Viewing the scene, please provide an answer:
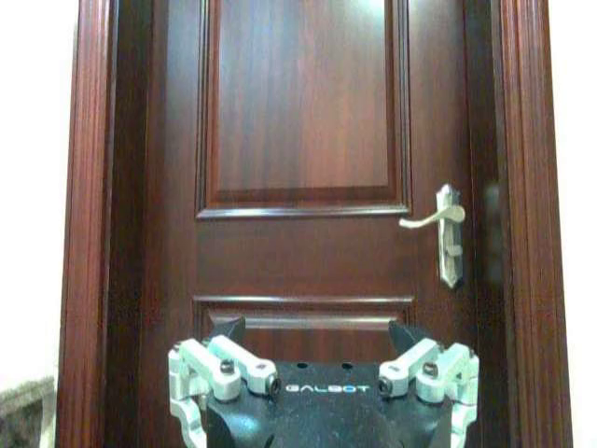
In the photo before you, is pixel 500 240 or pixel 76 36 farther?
pixel 76 36

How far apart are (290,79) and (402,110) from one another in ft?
0.769

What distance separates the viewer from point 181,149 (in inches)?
25.54

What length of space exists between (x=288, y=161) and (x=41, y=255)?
481 mm

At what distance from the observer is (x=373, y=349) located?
585mm

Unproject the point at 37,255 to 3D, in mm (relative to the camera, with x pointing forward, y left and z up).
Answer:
(556, 495, -42)

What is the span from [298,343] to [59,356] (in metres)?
0.427

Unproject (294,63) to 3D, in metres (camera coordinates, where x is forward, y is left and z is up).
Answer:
(0.640, 0.022, 0.255)

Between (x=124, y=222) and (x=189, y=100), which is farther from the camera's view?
(x=189, y=100)

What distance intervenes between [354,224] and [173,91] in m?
0.447

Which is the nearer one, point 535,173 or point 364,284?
point 535,173

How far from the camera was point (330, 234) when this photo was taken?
608mm

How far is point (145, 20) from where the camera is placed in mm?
637

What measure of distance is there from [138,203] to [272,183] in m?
0.275

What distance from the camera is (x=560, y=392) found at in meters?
0.440

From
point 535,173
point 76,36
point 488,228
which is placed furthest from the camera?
point 76,36

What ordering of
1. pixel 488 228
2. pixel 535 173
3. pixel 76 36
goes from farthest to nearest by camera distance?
pixel 76 36 → pixel 488 228 → pixel 535 173

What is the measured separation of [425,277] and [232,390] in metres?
0.525

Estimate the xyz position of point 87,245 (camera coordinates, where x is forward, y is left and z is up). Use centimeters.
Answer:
(53.8, 39.0, -2.7)

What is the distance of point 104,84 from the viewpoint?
1.815ft

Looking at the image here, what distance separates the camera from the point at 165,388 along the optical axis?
2.020 ft

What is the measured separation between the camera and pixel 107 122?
1.814ft

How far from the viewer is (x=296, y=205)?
61.9cm
